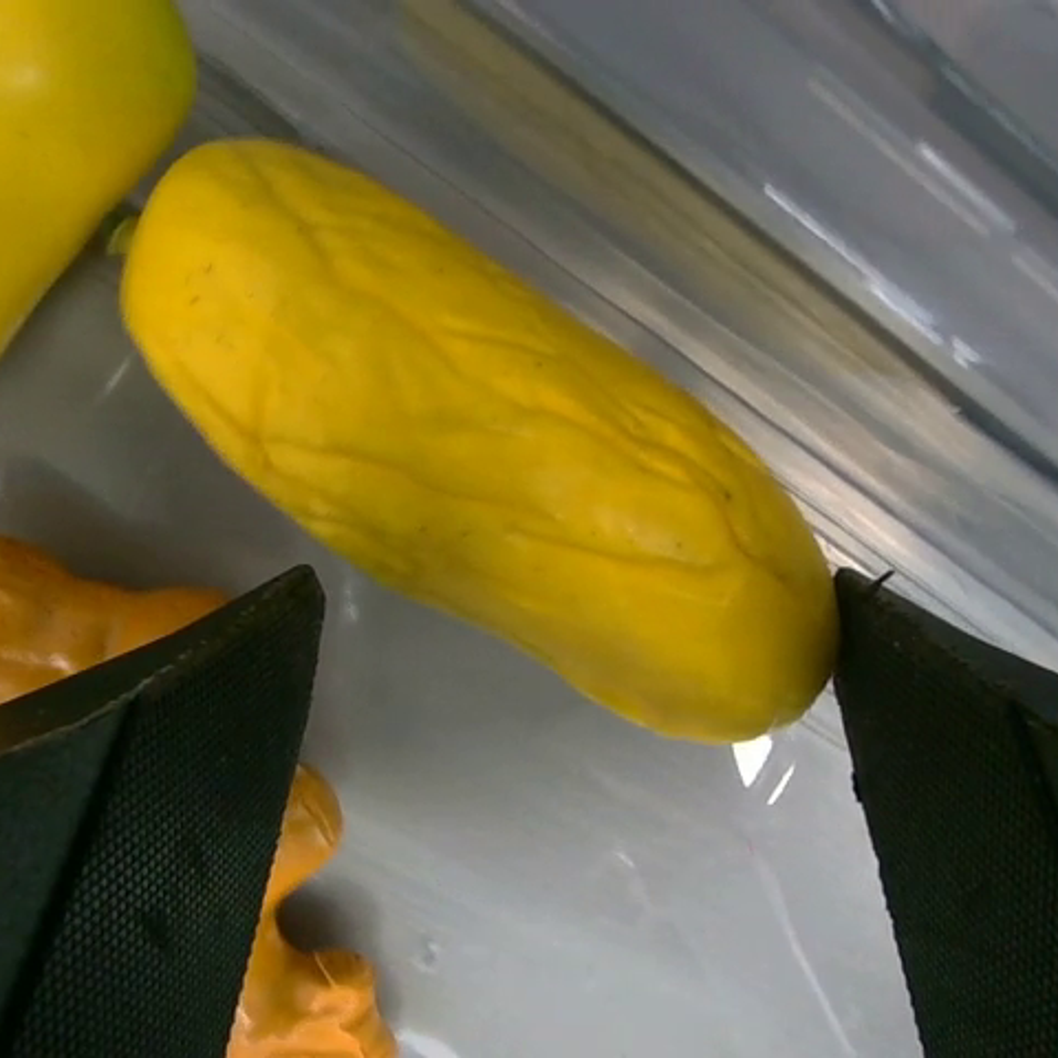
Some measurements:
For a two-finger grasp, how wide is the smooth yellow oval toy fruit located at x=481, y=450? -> ~4.3 centimeters
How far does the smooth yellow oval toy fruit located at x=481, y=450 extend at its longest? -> ~11.0 centimeters
